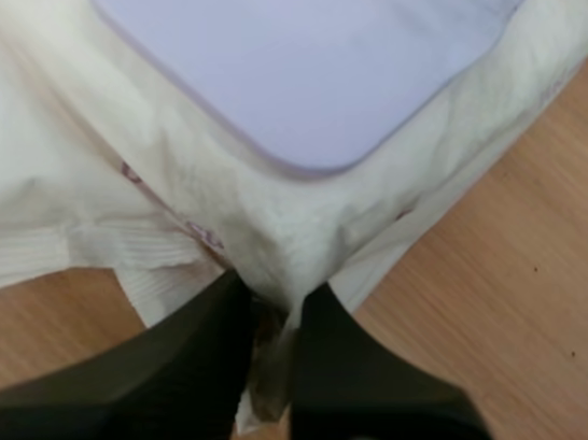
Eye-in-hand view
How far is point [549, 159] from where the picture was taken? Report lengths in inches. 7.5
What's the z-distance of point [586, 350] from the camera? Report lengths in inches. 6.2
Of the two, point [108, 253] and point [94, 91], which is closest to the camera? point [94, 91]
Looking at this photo, what's the depth of point [521, 238]? Report lengths in inches. 6.7
